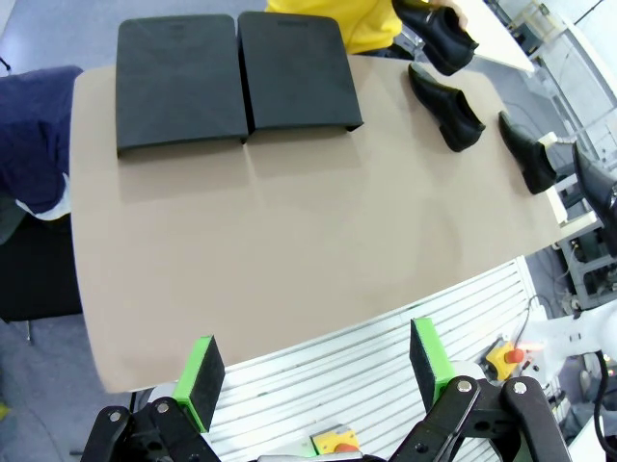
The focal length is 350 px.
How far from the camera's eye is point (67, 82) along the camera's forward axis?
2.202 ft

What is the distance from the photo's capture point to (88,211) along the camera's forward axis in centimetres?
47.5

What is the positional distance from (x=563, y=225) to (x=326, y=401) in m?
1.27

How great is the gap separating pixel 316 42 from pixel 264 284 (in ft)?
1.53

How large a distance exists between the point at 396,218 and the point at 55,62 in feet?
6.62

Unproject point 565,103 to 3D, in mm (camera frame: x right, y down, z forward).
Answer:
(3056, -1609, 3218)

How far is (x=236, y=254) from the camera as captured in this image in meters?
0.54

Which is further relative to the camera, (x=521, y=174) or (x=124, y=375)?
(x=521, y=174)

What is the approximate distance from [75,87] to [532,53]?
14.813 feet

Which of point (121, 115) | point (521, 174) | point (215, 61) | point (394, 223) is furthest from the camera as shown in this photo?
point (521, 174)

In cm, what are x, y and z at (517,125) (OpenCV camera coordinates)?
(62.4, -33.8, 90.3)

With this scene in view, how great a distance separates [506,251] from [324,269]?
484 millimetres

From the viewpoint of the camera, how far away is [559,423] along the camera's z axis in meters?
0.85

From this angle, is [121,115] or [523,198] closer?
[121,115]

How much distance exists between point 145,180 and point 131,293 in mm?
185

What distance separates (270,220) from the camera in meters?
0.58

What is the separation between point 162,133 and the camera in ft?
1.61

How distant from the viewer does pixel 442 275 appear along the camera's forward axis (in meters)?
0.67

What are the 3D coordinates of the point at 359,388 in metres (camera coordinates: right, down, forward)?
(0.097, 0.315, 0.677)

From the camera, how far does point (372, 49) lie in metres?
0.88

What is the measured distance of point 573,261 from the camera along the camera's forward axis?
2.11m

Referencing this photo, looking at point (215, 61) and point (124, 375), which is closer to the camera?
point (124, 375)

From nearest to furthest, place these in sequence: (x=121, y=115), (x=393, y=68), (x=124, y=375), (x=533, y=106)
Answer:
(x=124, y=375) < (x=121, y=115) < (x=393, y=68) < (x=533, y=106)
